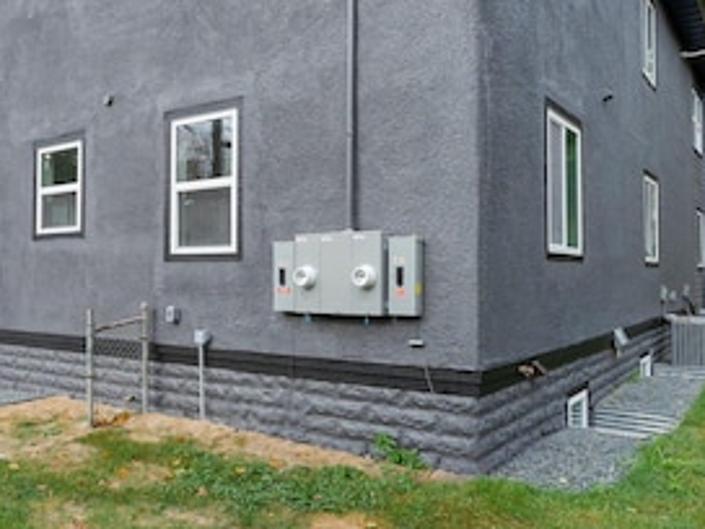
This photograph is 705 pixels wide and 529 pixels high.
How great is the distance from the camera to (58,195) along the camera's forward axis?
8.02 meters

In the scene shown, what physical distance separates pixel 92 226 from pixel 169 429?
2500mm

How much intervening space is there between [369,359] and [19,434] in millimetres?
3171

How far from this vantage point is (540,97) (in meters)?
6.36

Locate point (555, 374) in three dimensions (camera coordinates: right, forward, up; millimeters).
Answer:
(1822, 6803, -1003)

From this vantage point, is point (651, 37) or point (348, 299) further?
point (651, 37)

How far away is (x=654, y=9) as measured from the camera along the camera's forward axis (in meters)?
11.7

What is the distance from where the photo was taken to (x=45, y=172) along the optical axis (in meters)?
8.16

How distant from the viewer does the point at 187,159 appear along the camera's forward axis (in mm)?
6774

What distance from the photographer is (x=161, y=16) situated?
6.98 m

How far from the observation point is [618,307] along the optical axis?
9080 mm

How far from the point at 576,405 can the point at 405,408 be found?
101 inches

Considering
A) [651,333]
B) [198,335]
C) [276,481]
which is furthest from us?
[651,333]

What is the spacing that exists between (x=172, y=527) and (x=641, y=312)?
810 centimetres

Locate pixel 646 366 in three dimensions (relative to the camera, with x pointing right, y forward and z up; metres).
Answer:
(4.00, 10.37, -1.41)

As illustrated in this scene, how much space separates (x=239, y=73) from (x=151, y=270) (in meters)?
2.10

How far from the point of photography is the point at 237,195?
6362 mm

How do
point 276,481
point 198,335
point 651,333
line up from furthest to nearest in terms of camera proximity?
point 651,333 → point 198,335 → point 276,481

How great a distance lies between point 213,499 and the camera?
15.1ft

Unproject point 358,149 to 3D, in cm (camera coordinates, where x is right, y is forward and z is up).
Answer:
(3, 568, 90)

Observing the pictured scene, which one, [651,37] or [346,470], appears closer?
[346,470]

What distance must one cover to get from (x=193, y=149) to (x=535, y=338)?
3.50 metres
